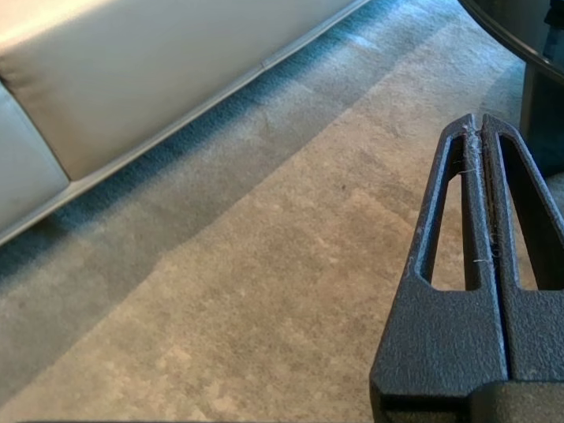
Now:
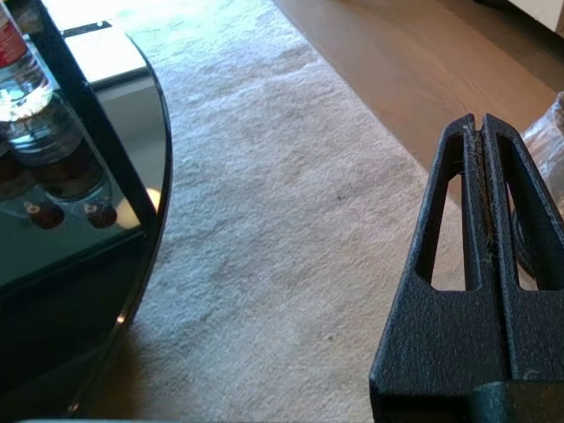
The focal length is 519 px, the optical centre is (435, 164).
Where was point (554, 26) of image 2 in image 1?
out of view
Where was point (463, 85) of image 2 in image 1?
out of view
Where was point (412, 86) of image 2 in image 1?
hidden
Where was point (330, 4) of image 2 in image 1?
out of view
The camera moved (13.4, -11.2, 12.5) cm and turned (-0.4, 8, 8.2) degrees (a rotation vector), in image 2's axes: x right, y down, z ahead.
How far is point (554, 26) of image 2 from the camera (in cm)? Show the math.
Match in image 1: out of view, so can't triangulate
Estimated depth ≈ 128.3 cm
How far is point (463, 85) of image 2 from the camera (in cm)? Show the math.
Match in image 1: out of view, so can't triangulate
Estimated depth ≈ 129.2 cm
